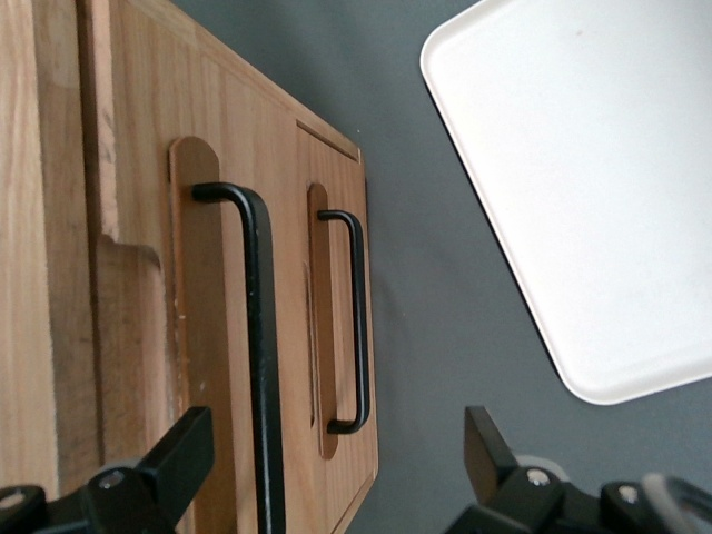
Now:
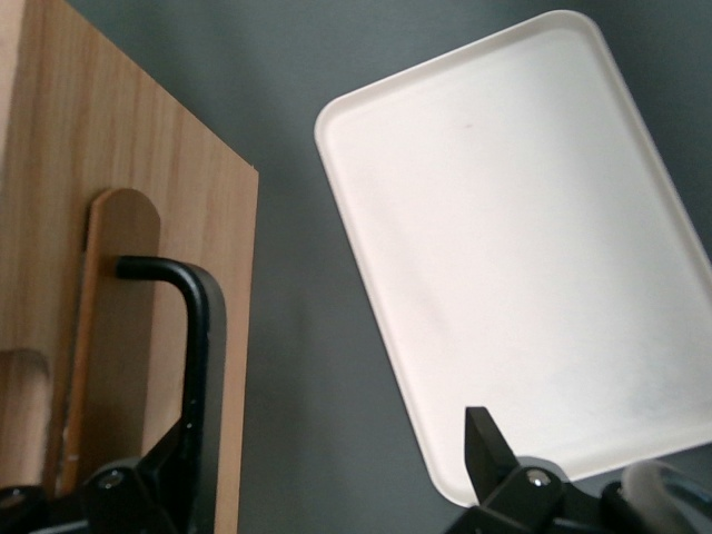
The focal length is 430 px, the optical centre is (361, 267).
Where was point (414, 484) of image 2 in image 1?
[544, 386]
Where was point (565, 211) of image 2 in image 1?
[694, 108]
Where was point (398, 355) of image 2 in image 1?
[521, 270]
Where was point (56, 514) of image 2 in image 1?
on the gripper
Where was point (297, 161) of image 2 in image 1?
[405, 96]
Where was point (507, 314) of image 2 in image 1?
[631, 220]
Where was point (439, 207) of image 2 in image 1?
[553, 122]
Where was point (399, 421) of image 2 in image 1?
[526, 330]
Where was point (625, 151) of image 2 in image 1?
out of view
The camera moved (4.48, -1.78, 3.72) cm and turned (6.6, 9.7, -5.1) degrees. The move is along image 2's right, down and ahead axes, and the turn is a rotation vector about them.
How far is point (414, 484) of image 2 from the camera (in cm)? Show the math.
Match in image 1: (544, 386)
Lens distortion: small
With the camera's turn undone = (544, 386) rotated by (-6.6, -9.7, 5.1) degrees = (456, 446)
Parallax in x = 456 − 414 = 42 px
Pixels from centre = 456 − 361 = 95 px
Depth = (focal length × move right − pixels from centre × move ahead) ÷ parallax = (430 × 4.48 − 95 × 3.72) ÷ 42 = (1926.4 − 353.4) ÷ 42 = 1573 ÷ 42 = 37.5 cm
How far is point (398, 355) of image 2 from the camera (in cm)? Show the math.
Match in image 1: (521, 270)
Lens distortion: small
With the camera's turn undone = (521, 270) rotated by (-6.6, -9.7, 5.1) degrees = (440, 329)
Parallax in x = 440 − 398 = 42 px
Pixels from centre = 440 − 361 = 79 px
Depth = (focal length × move right − pixels from centre × move ahead) ÷ parallax = (430 × 4.48 − 79 × 3.72) ÷ 42 = (1926.4 − 293.88) ÷ 42 = 1632.52 ÷ 42 = 38.9 cm
